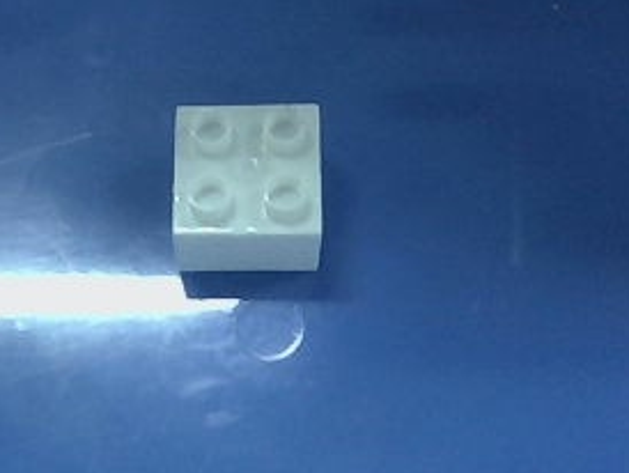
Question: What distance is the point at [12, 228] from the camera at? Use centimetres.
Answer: Approximately 25 centimetres.

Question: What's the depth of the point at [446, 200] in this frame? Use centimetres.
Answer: Approximately 25 centimetres.

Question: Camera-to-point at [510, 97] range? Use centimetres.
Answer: Approximately 27 centimetres.

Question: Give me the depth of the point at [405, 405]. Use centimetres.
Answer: Approximately 23 centimetres.

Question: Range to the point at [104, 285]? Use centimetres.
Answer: Approximately 24 centimetres.

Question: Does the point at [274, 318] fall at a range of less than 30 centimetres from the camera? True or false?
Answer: True.

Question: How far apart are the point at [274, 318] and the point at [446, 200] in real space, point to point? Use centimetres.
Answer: Approximately 5 centimetres.

